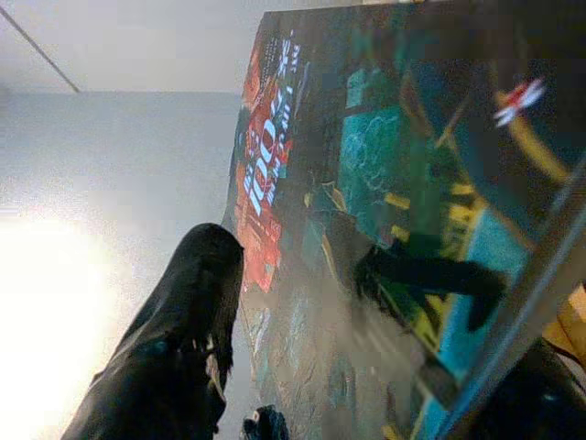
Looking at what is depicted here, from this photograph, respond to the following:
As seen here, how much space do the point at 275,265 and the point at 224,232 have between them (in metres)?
0.075

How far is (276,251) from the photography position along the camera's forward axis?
16.5 centimetres

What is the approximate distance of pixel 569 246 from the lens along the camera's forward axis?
0.197ft

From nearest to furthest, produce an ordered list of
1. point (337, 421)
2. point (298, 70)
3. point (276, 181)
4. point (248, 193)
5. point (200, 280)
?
point (200, 280) → point (337, 421) → point (298, 70) → point (276, 181) → point (248, 193)

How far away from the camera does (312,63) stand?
0.415 feet

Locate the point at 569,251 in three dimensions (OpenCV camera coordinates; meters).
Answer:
(0.045, 0.005, 0.060)

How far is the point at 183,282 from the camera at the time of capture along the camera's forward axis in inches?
2.86

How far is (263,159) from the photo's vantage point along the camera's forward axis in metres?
0.182

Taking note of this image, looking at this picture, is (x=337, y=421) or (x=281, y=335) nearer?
(x=337, y=421)

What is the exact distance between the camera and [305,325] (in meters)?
0.131

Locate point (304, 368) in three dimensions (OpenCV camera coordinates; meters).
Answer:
(0.004, 0.052, 0.128)

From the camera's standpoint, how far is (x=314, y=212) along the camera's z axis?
12.2 centimetres

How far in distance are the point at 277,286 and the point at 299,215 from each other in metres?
0.041

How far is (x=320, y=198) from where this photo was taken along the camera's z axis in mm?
119

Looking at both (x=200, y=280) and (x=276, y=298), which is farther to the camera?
(x=276, y=298)

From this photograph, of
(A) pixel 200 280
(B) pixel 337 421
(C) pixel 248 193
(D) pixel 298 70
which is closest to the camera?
(A) pixel 200 280

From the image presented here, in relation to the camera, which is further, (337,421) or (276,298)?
(276,298)

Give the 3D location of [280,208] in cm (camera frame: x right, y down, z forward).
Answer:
(-0.5, -0.4, 15.9)

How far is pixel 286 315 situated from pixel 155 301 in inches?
3.48

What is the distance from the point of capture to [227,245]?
8.7cm

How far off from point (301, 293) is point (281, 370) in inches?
1.41

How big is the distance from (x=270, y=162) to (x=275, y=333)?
7.6 centimetres

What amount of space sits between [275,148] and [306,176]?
0.039 meters
